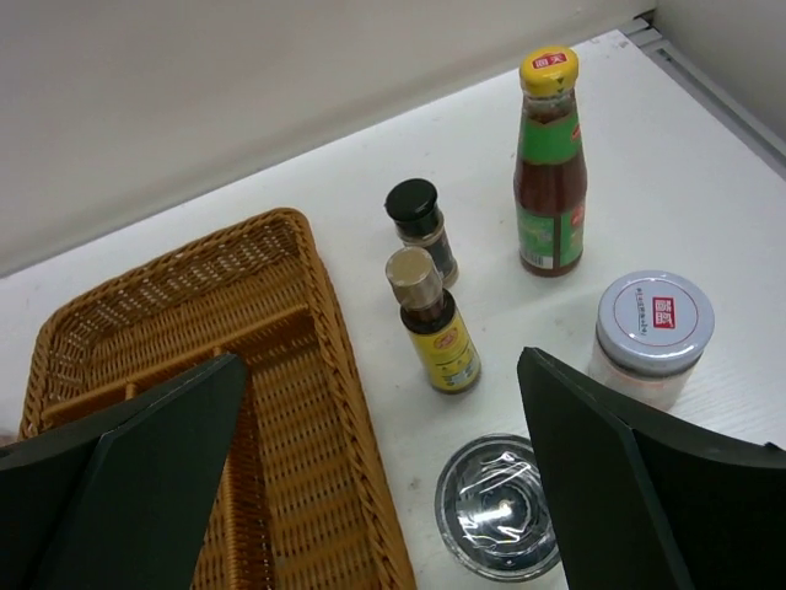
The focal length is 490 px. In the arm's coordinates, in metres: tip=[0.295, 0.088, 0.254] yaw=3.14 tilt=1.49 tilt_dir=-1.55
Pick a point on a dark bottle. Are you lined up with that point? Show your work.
Dark bottle: at (432, 320)
Where the gripper would land, going straight down: (449, 457)
Gap right in the image ≈ -0.008 m
Gap up in the image ≈ 0.093 m
Image right, in the arm's axes = (cos(yaw), sin(yaw)) = (cos(3.14), sin(3.14)) = (-1.000, 0.002)
Image up, in the arm's axes = (-sin(yaw), cos(yaw)) = (-0.002, -1.000)
Move = gap right × image right + gap up × image up = -0.008 × (-1.000, 0.002) + 0.093 × (-0.002, -1.000) = (0.008, -0.093) m
Target = tip + move = (0.295, 0.088) + (0.008, -0.093) = (0.303, -0.005) m
Distance to move = √(0.008² + (-0.093)²) = 0.093 m
Lined up (within 0.02 m)? 0.093 ≥ 0.02, so no
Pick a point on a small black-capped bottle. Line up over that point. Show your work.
Small black-capped bottle: at (410, 203)
Where the gripper would land, going straight down: (449, 457)
Gap right in the image ≈ -0.019 m
Gap up in the image ≈ 0.197 m
Image right, in the arm's axes = (cos(yaw), sin(yaw)) = (cos(3.14), sin(3.14)) = (-1.000, 0.002)
Image up, in the arm's axes = (-sin(yaw), cos(yaw)) = (-0.002, -1.000)
Move = gap right × image right + gap up × image up = -0.019 × (-1.000, 0.002) + 0.197 × (-0.002, -1.000) = (0.019, -0.197) m
Target = tip + move = (0.295, 0.088) + (0.019, -0.197) = (0.314, -0.109) m
Distance to move = √(0.019² + (-0.197)²) = 0.198 m
Lined up to begin with (within 0.02 m)? 0.198 ≥ 0.02, so no
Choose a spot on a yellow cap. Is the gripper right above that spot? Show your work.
Yellow cap: at (549, 68)
Where the gripper would land, going straight down: (449, 457)
Gap right in the image ≈ 0.087 m
Gap up in the image ≈ 0.195 m
Image right, in the arm's axes = (cos(yaw), sin(yaw)) = (cos(3.14), sin(3.14)) = (-1.000, 0.002)
Image up, in the arm's axes = (-sin(yaw), cos(yaw)) = (-0.002, -1.000)
Move = gap right × image right + gap up × image up = 0.087 × (-1.000, 0.002) + 0.195 × (-0.002, -1.000) = (-0.087, -0.195) m
Target = tip + move = (0.295, 0.088) + (-0.087, -0.195) = (0.208, -0.107) m
Distance to move = √((-0.087)² + (-0.195)²) = 0.214 m
Lined up (within 0.02 m)? 0.214 ≥ 0.02, so no
